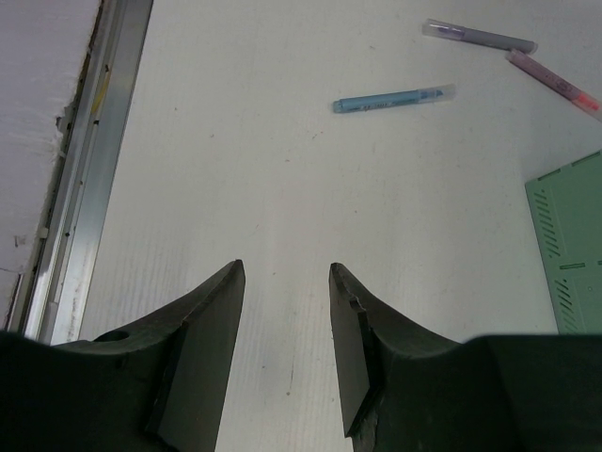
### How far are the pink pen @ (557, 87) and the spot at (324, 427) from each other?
38.8 cm

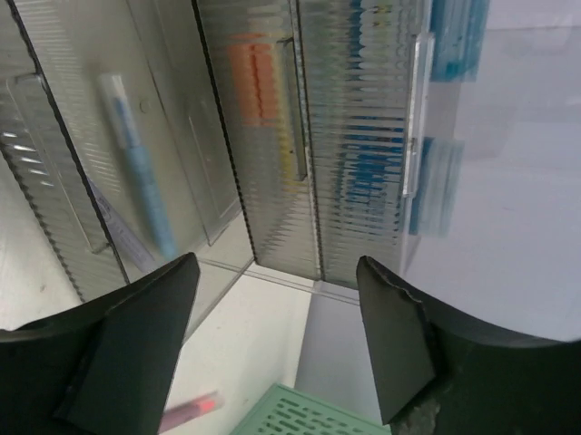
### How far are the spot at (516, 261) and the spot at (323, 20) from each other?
45.5 cm

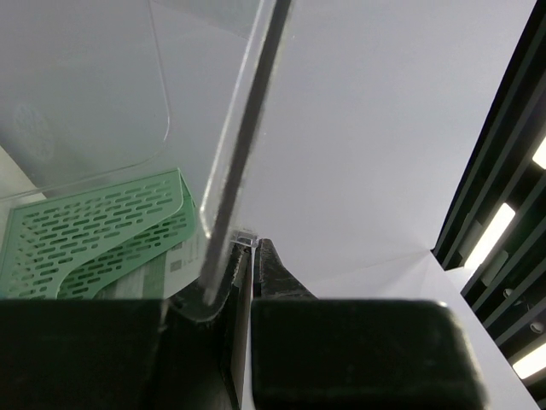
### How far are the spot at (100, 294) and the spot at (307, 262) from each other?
62.7 cm

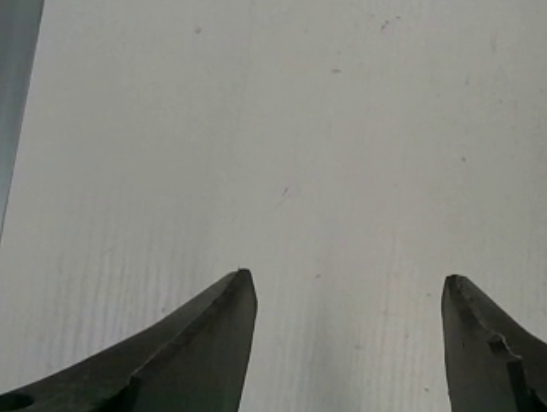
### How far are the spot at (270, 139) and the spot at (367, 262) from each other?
7.0 cm

